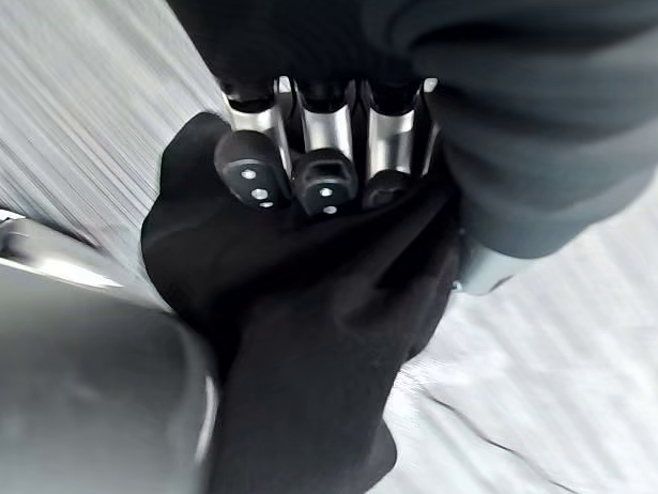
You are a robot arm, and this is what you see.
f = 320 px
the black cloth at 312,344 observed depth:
4 inches
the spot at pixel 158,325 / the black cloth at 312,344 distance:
4 inches
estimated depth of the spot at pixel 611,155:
2 inches
